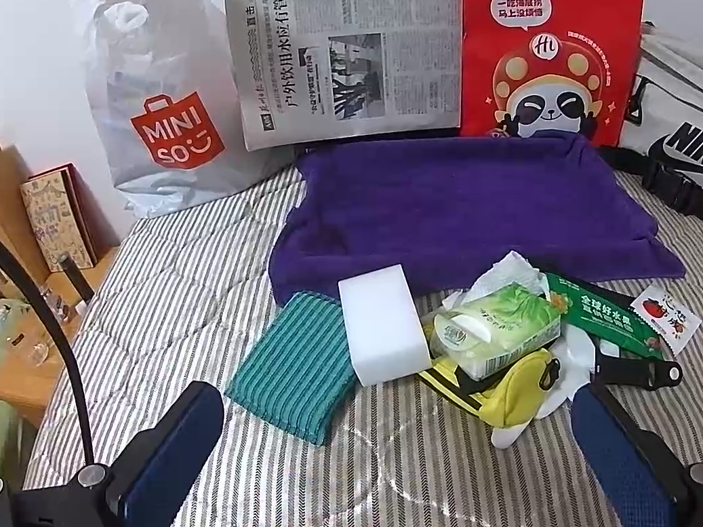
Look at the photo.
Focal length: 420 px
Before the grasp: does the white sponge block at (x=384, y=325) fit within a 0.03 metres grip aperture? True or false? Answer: False.
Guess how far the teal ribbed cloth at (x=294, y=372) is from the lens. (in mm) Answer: 290 millimetres.
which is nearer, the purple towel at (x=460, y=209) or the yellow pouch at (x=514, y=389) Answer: The yellow pouch.
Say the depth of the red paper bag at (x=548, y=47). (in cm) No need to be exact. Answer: 43 centimetres.
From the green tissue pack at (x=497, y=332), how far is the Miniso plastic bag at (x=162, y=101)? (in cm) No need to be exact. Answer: 38 centimetres.
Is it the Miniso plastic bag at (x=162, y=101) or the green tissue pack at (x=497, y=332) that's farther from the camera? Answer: The Miniso plastic bag.
